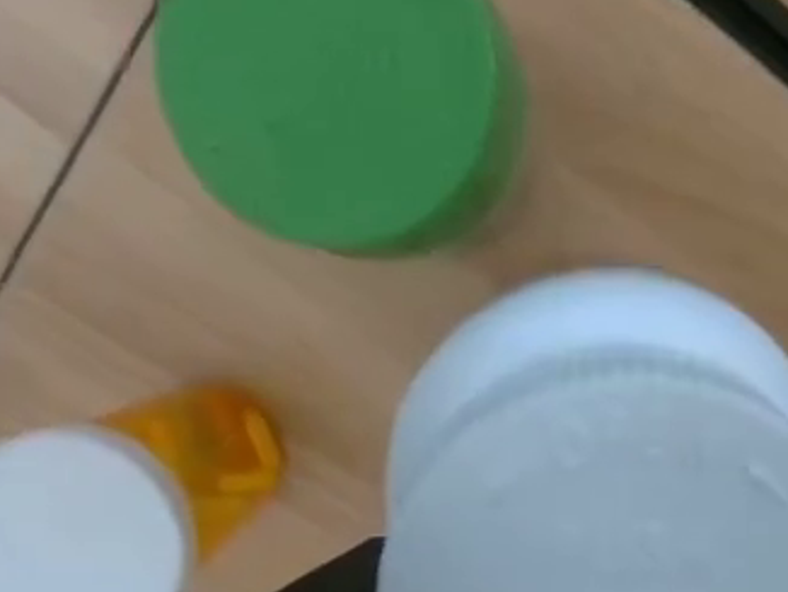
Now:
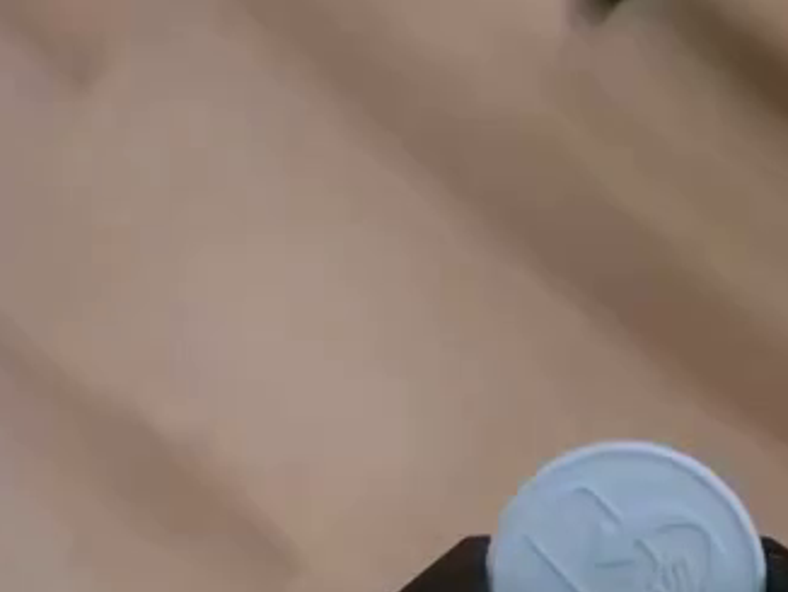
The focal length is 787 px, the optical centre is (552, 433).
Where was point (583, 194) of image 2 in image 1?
hidden
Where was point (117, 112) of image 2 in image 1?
out of view
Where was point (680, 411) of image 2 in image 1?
out of view
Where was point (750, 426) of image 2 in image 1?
out of view
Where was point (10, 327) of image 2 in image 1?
out of view
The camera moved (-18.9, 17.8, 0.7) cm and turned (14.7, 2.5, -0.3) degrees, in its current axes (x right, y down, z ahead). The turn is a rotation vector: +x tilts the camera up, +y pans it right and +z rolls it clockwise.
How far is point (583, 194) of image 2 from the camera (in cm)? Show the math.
Match in image 1: hidden, so can't triangulate
Depth ≈ 23.7 cm
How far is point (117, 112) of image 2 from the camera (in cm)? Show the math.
Match in image 1: out of view, so can't triangulate
Depth ≈ 23.3 cm
